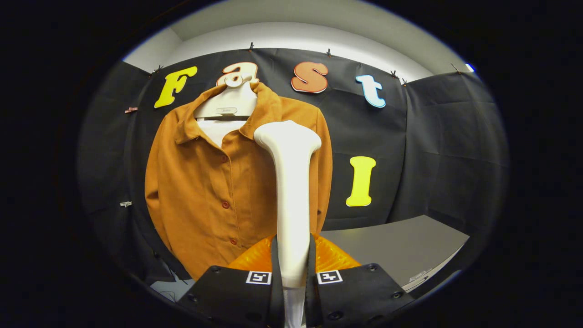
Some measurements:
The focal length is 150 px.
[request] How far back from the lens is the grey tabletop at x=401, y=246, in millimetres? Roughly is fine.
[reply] approx. 274 mm
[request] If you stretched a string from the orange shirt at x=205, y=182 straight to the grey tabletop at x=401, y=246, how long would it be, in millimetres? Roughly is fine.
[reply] approx. 510 mm
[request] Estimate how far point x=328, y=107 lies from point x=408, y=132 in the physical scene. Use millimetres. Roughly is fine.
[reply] approx. 584 mm
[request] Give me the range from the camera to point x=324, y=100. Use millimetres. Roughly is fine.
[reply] approx. 683 mm
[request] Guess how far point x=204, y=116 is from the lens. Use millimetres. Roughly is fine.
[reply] approx. 259 mm
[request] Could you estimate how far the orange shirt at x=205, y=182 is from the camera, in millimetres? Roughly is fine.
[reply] approx. 251 mm
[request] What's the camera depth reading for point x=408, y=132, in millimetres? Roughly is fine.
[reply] approx. 746 mm
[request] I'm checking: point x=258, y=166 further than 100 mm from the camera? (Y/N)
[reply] Y
